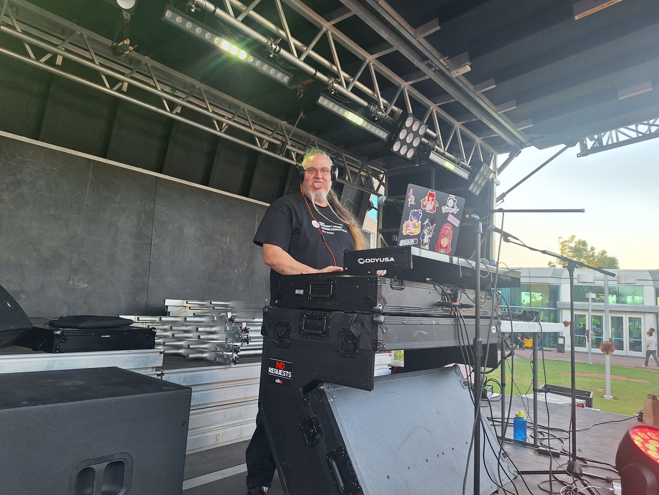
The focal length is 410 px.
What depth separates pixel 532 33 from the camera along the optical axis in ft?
13.4

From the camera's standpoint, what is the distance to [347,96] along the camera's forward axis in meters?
4.45

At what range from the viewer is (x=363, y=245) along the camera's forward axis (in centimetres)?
241

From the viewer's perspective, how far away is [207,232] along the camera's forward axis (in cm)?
575

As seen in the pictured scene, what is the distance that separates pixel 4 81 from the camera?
4.28 metres

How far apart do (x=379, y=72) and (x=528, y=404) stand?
14.4ft

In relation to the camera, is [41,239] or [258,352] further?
[41,239]

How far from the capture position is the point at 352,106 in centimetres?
502

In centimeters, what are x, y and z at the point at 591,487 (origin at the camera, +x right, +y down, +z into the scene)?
(153, 140, 240)

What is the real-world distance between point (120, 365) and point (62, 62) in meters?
3.95

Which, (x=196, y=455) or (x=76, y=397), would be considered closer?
(x=76, y=397)

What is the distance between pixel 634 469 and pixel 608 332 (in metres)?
4.61

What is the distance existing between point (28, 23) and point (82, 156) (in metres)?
1.35

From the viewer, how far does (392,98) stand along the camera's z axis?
5355mm

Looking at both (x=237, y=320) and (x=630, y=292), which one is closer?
(x=237, y=320)

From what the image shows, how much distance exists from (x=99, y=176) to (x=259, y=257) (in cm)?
244

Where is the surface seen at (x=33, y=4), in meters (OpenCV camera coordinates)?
(-2.80, -2.29, 3.88)

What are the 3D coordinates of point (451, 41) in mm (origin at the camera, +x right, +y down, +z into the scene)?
(1261, -2132, 4246)

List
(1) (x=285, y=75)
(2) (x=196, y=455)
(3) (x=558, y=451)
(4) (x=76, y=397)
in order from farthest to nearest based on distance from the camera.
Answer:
1. (1) (x=285, y=75)
2. (3) (x=558, y=451)
3. (2) (x=196, y=455)
4. (4) (x=76, y=397)

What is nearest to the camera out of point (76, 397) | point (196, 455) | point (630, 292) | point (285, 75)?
point (76, 397)

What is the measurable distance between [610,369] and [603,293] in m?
1.14

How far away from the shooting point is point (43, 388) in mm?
1361

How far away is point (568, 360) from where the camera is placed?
11.1 ft
